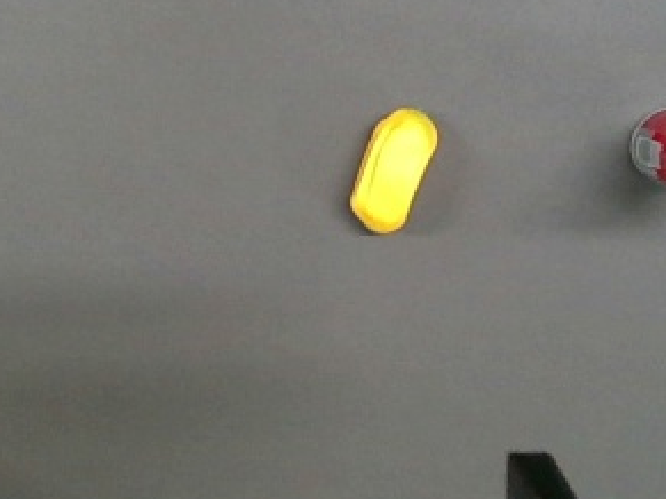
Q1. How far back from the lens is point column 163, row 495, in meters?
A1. About 0.658 m.

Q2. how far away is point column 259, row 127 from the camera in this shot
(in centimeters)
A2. About 59.7 cm.

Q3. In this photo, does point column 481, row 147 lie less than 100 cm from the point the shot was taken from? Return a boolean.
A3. True

